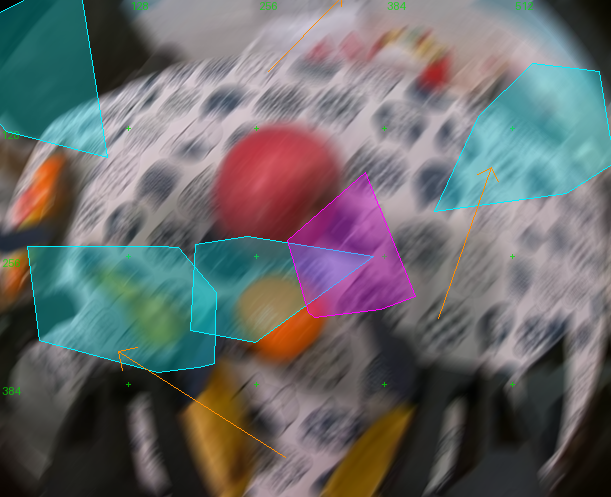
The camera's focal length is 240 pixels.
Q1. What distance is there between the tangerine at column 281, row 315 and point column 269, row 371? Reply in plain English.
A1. My estimate is 0.058 m.

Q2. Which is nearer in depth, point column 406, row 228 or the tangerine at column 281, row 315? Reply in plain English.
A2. Pretty sure it's the tangerine at column 281, row 315.

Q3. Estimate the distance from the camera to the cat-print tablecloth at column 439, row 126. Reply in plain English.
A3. Its depth is about 0.140 m.

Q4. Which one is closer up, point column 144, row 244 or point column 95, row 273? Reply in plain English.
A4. Closer: point column 95, row 273

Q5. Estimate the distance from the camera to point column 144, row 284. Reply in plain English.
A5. Around 0.152 m.

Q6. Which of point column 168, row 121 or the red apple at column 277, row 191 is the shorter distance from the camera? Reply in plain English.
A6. I'd say the red apple at column 277, row 191.

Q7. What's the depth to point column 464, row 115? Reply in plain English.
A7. Maybe 0.135 m.

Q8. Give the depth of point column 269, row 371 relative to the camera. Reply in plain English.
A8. Point column 269, row 371 sits about 0.135 m away.

